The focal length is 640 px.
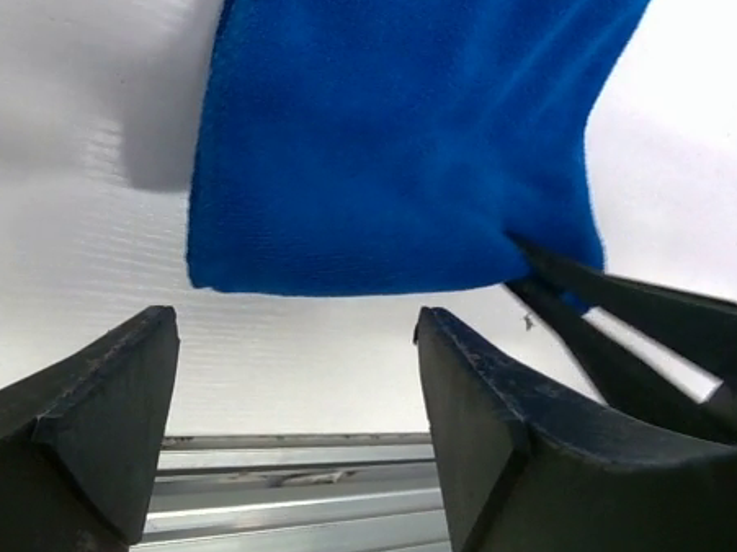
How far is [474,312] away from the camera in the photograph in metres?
0.299

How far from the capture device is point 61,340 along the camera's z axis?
198 millimetres

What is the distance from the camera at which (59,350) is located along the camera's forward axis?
0.199 metres

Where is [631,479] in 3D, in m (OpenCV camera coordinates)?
(0.021, 0.016, 0.053)

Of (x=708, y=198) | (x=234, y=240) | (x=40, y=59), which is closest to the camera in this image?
(x=40, y=59)

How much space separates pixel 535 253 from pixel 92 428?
13.7 centimetres

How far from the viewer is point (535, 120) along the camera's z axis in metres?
0.233

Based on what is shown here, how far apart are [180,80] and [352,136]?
55 mm

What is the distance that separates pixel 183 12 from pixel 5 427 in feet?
0.414

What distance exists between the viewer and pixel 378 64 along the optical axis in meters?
0.191

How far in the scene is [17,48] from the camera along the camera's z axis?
14.9 cm

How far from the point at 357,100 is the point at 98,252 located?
0.300ft

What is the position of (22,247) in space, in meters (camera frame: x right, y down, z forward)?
(-0.099, -0.008, 0.176)

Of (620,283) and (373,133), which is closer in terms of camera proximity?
(620,283)

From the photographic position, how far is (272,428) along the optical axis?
0.883 ft

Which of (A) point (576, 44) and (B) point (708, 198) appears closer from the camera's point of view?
(A) point (576, 44)

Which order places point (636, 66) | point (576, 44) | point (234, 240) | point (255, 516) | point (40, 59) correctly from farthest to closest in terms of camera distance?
point (255, 516)
point (636, 66)
point (576, 44)
point (234, 240)
point (40, 59)

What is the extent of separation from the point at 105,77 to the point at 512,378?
0.430 ft

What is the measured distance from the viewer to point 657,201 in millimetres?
324

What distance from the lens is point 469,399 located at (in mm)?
108

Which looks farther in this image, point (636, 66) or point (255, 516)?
point (255, 516)

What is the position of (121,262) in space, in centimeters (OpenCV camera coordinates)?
(-7.7, -0.4, 19.4)

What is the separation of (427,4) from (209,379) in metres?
0.151
